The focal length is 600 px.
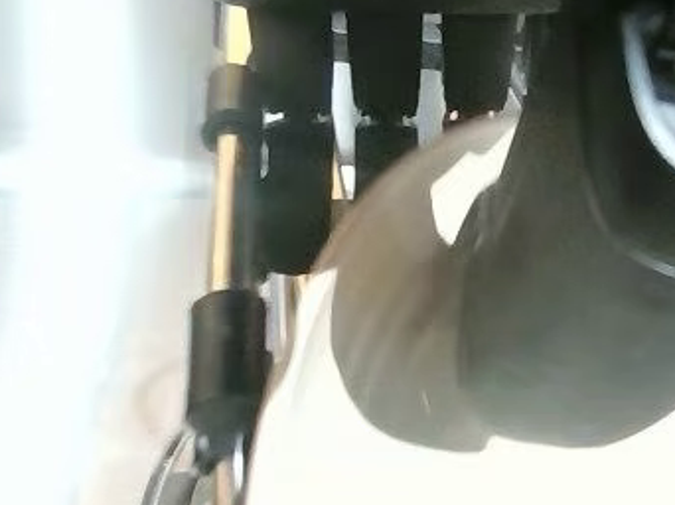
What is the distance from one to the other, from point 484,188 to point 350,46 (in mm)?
38

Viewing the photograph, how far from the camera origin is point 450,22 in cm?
11.0

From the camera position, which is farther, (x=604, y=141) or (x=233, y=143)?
(x=233, y=143)

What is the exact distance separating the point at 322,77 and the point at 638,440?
0.10 metres

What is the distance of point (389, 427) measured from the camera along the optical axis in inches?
4.08

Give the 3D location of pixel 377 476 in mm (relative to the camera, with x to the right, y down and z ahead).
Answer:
(7, 36, 102)

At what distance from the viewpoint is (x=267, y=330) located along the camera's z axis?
0.11 metres

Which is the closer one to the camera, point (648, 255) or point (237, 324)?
point (648, 255)

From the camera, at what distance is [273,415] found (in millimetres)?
97

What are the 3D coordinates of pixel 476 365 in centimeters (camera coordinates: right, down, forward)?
(2.1, 1.7, 9.1)

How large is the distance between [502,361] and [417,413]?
26 millimetres

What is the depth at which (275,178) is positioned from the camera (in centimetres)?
11.7

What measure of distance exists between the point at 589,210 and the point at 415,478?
67 mm

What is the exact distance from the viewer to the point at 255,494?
0.302ft

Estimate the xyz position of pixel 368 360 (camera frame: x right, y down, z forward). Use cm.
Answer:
(0.5, 1.8, 10.5)

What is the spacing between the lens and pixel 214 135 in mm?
115

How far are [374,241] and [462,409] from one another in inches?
1.28

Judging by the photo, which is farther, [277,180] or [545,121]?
[277,180]

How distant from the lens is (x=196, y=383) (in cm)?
9.7

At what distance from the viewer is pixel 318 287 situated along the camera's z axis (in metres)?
0.11
